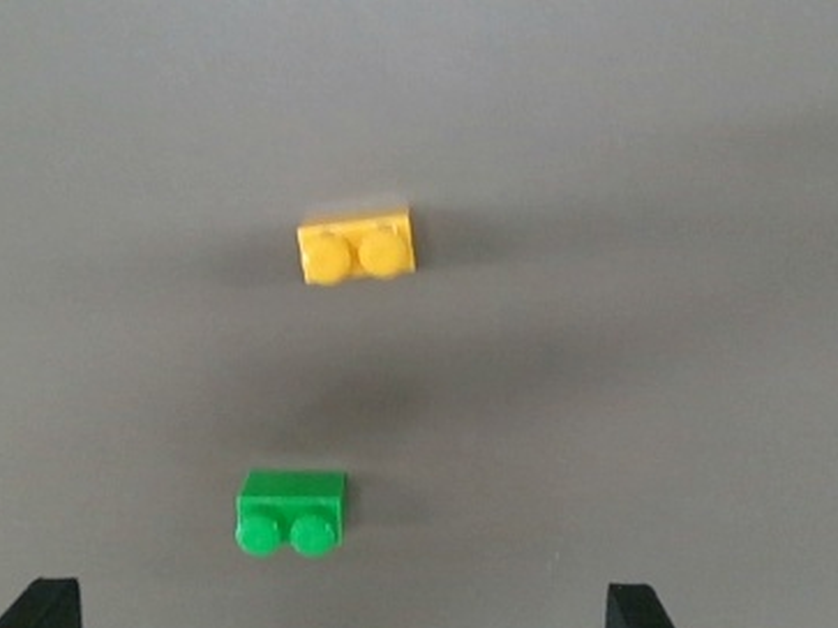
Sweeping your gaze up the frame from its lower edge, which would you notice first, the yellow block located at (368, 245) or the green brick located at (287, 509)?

The green brick

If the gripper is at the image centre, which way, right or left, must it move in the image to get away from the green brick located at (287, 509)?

Right

